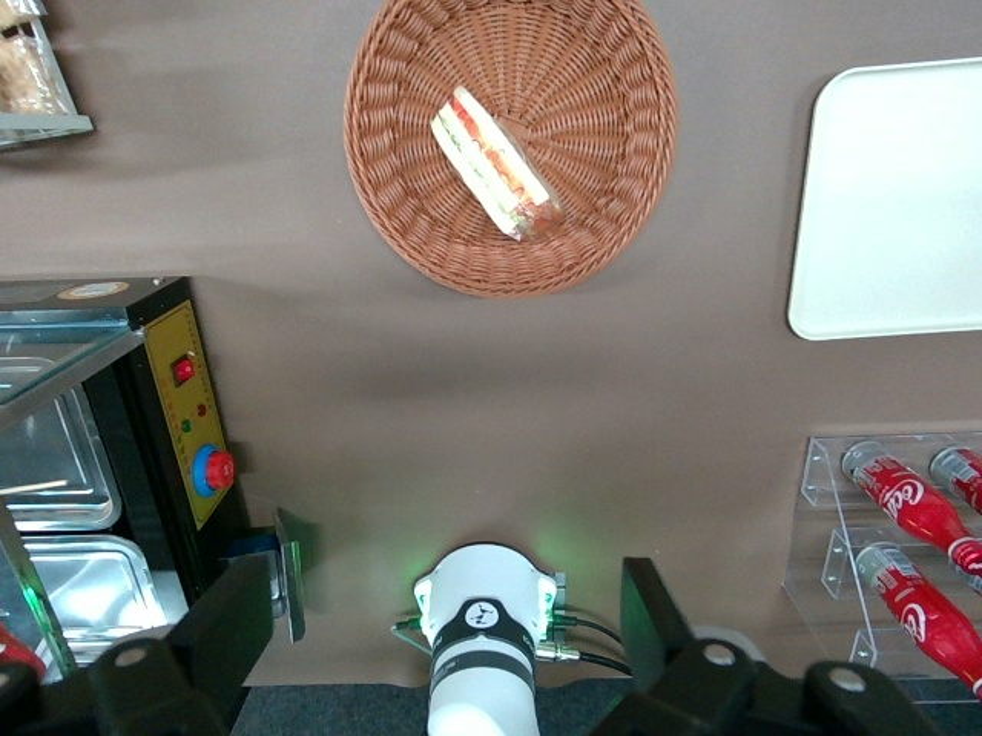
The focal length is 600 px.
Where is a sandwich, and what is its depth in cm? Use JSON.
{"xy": [494, 164], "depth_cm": 49.7}
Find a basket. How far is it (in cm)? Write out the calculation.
Pixel: (415, 230)
Edges: (346, 148), (674, 148)
Span in pixels = 674 - 346 = 328 px
Real span ~ 29.3 cm
Distance = focal length * real span / span in pixels = 600 * 29.3 / 328 = 53.6 cm
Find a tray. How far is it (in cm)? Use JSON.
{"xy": [898, 201], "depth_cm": 59.2}
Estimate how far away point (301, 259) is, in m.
0.625
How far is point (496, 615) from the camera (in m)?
0.658
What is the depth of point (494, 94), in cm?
54.7
